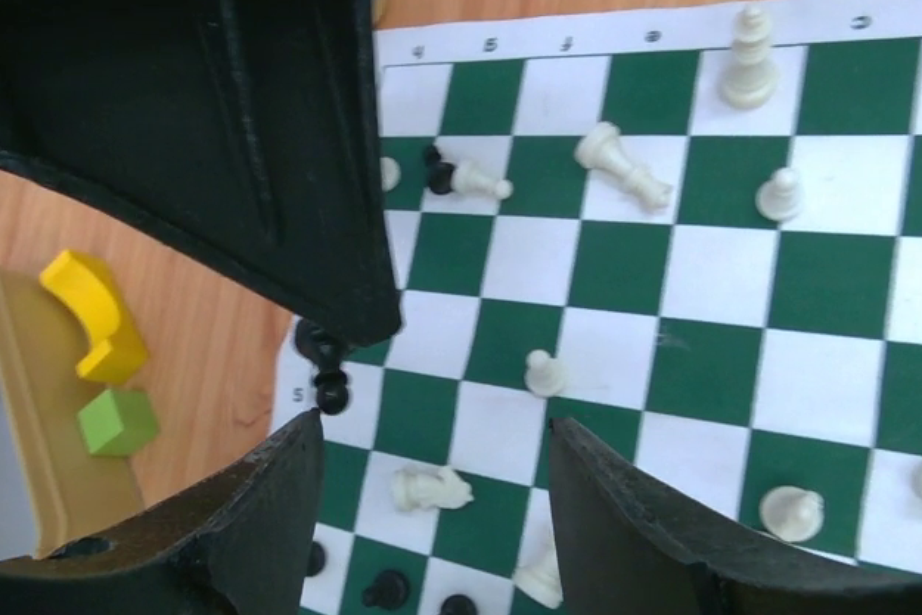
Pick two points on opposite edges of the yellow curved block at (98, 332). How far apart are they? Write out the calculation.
True size ≈ 8.1 cm
Opposite edges: (62, 251), (121, 383)
Apparent size = √((121 − 62)² + (383 − 251)²) = 145 px
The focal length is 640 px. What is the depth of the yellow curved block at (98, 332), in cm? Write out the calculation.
Depth = focal length × true size / apparent size = 640 × 8.1 / 145 = 35.8 cm
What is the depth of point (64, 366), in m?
0.337
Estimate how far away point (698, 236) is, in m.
0.244
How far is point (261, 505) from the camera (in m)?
0.093
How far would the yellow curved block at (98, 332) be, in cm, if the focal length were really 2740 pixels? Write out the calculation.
Depth = focal length × true size / apparent size = 2740 × 8.1 / 145 = 153.1 cm
